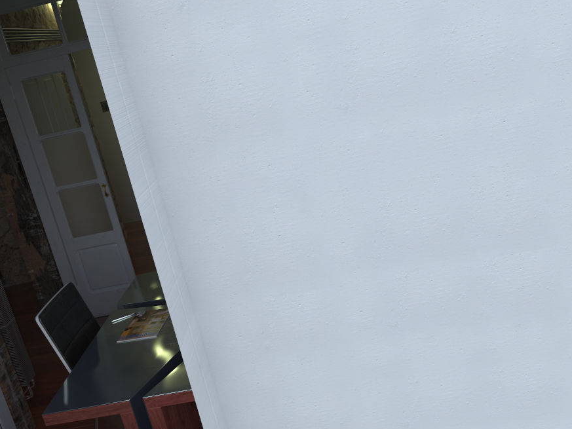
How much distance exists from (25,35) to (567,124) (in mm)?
4054

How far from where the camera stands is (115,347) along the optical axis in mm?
2979

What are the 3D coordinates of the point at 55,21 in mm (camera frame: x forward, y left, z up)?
(4290, 1741, 1452)

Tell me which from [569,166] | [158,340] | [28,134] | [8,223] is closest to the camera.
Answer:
[569,166]

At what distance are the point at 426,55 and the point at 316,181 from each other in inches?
17.5

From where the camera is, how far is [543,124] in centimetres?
155

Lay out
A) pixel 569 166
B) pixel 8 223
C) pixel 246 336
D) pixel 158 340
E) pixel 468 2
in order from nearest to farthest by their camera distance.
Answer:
pixel 468 2, pixel 569 166, pixel 246 336, pixel 158 340, pixel 8 223

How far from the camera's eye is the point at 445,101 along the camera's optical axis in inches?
60.7

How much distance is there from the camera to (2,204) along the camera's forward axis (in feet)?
19.9

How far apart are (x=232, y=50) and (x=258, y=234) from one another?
52 cm

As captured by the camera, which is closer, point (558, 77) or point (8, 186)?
point (558, 77)

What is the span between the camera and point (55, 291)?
16.4 feet

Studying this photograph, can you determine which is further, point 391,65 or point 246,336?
point 246,336

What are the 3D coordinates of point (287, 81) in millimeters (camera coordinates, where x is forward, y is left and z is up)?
(1538, -5, 357)

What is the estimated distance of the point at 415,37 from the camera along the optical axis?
1492 millimetres

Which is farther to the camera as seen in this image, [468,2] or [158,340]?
[158,340]

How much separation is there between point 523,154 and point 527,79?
0.66 feet

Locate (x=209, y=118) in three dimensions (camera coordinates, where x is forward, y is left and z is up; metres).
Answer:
(1.58, 0.21, 0.26)

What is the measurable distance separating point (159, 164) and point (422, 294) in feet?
2.78

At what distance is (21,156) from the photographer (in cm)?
461

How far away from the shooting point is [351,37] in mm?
1497

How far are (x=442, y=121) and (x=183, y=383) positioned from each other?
1.62m

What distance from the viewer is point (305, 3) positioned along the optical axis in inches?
58.0
